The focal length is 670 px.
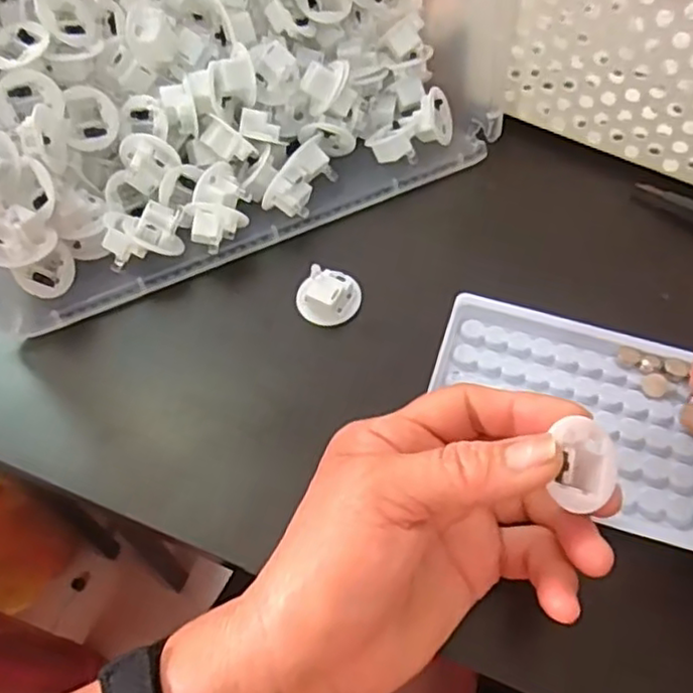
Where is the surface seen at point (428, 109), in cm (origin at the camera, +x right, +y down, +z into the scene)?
(4.8, -13.8, 39.1)

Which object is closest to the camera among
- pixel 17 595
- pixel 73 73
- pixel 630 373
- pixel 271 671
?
pixel 271 671

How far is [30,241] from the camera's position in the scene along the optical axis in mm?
324

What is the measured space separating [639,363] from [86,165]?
30.8 centimetres

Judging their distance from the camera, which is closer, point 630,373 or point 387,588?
point 387,588

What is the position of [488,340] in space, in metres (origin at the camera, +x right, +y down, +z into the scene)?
(0.070, -0.003, 0.335)

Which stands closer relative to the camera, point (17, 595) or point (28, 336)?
point (28, 336)

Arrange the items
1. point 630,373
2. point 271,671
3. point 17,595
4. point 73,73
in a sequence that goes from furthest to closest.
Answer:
point 17,595 → point 73,73 → point 630,373 → point 271,671

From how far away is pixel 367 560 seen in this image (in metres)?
0.220

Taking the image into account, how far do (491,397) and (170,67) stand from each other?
0.882 feet

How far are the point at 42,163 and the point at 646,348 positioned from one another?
1.002 ft

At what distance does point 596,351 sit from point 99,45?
305mm

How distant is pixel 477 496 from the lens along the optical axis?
223 millimetres

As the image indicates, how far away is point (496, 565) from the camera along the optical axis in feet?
0.851

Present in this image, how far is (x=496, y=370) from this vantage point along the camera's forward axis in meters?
0.325

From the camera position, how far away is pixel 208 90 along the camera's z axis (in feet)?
1.168

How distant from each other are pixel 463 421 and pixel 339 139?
20.7cm

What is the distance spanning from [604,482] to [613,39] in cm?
23.5

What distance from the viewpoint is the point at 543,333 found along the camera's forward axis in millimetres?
334

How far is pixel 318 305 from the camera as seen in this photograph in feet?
1.120

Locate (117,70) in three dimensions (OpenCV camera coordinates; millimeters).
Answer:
(-126, -152, 370)

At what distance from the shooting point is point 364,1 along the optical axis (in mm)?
388
